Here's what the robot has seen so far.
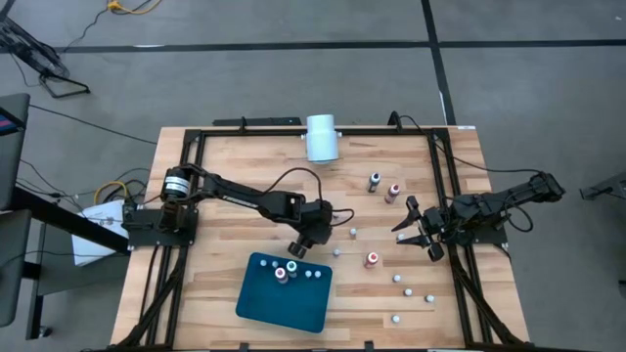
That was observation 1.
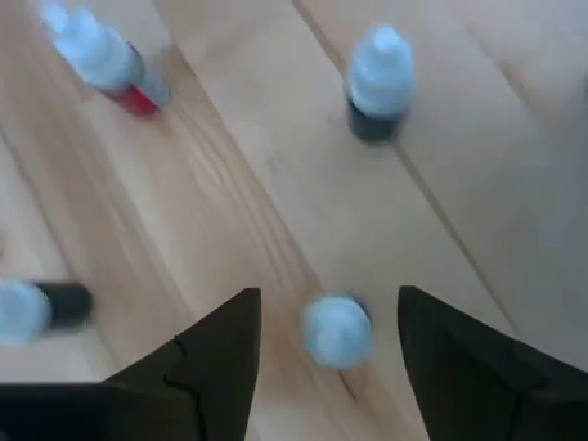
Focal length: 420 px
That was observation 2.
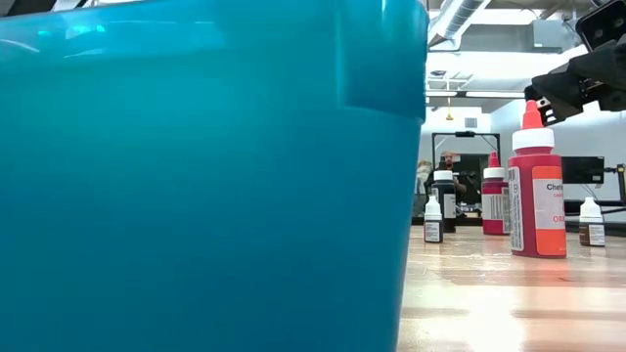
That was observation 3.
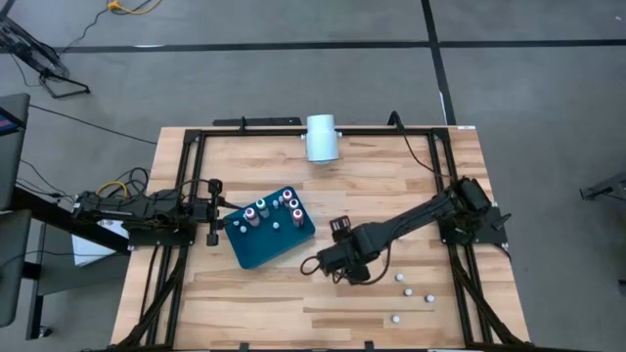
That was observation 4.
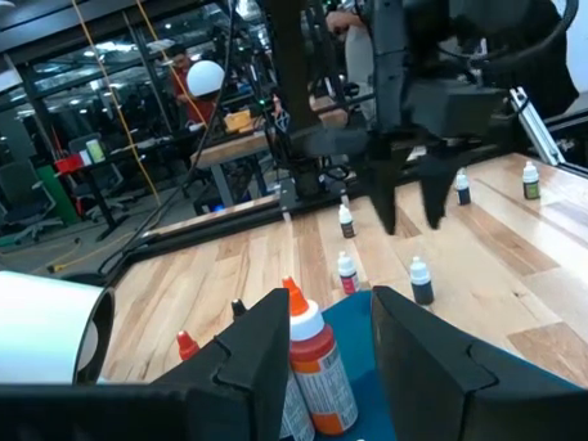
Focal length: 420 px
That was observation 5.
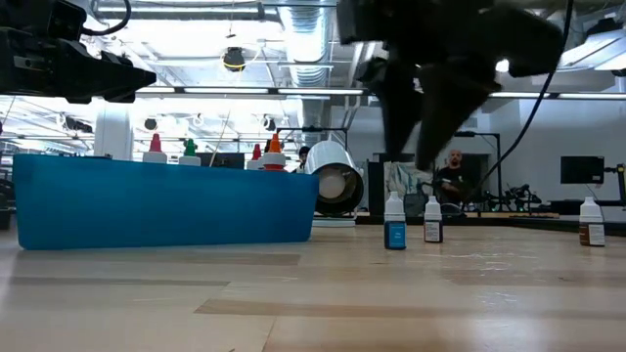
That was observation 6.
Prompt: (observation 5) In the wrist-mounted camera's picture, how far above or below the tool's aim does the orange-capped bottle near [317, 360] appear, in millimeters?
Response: down 117 millimetres

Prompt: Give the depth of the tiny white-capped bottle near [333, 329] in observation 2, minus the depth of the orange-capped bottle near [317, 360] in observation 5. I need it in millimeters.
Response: -181 millimetres

